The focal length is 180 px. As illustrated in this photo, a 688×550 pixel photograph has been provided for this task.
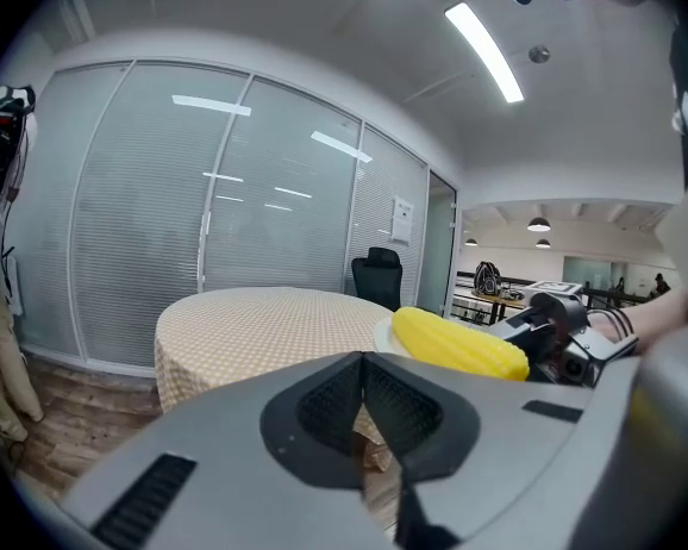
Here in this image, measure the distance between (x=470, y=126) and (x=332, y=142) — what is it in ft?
8.904

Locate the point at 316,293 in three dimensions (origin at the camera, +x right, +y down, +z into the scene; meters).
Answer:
(-0.180, 0.119, 1.149)

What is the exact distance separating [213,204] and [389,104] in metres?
2.138

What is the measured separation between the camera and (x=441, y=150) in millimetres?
2115

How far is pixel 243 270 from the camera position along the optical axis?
3.814 ft

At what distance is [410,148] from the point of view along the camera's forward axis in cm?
175.4

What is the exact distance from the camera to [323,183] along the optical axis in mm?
1361

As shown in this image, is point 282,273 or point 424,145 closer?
point 282,273

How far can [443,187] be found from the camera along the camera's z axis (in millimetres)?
2368

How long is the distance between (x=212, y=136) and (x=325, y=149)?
0.869 m

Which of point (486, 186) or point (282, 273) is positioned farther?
point (486, 186)

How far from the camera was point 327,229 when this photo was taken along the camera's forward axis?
1.446 metres

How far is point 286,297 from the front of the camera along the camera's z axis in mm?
967

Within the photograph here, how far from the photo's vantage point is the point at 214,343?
400 millimetres

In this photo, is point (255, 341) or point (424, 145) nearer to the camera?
point (255, 341)

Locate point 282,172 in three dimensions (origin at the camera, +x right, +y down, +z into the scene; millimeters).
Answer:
(-459, -754, 1184)

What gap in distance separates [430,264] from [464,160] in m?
2.143

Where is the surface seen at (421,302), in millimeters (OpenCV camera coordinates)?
(1112, 409, 2434)

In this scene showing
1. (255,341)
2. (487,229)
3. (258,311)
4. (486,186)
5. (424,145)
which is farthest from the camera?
(487,229)

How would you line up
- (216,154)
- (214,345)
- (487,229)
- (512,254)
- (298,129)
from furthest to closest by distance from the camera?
1. (487,229)
2. (512,254)
3. (298,129)
4. (216,154)
5. (214,345)

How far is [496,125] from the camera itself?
1795mm

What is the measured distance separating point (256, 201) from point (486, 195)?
10.506 ft

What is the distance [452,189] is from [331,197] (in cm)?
227.9
